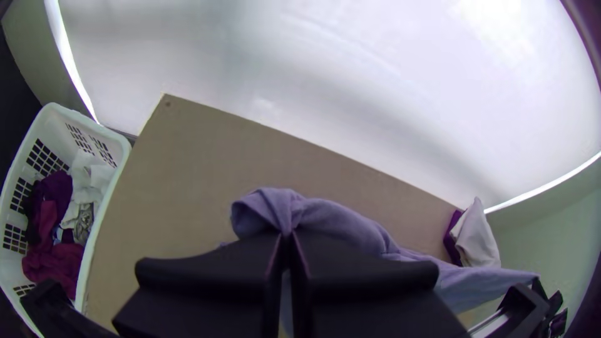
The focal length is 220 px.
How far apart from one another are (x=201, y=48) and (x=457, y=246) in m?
0.809

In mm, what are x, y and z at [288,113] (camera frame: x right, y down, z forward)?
(6, -133, 470)

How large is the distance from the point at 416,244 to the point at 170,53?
29.01 inches

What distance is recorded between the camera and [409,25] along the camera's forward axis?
227 millimetres

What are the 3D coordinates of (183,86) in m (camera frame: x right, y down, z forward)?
(-0.232, -0.199, 0.427)

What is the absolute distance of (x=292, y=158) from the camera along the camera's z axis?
17.56 inches

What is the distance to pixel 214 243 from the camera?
33.8 cm

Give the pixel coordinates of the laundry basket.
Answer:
(55, 216)

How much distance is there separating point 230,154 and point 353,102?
0.871ft

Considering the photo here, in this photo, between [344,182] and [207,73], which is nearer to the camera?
[207,73]

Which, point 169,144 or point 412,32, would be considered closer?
point 412,32

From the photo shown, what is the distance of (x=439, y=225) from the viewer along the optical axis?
1.762 feet

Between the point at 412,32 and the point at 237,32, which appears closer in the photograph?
the point at 412,32

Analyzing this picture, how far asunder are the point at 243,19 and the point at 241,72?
11.9 centimetres

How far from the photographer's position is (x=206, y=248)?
33.0 cm

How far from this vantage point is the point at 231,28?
0.293 m

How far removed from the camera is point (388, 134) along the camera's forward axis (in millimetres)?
465

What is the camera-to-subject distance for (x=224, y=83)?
0.413m
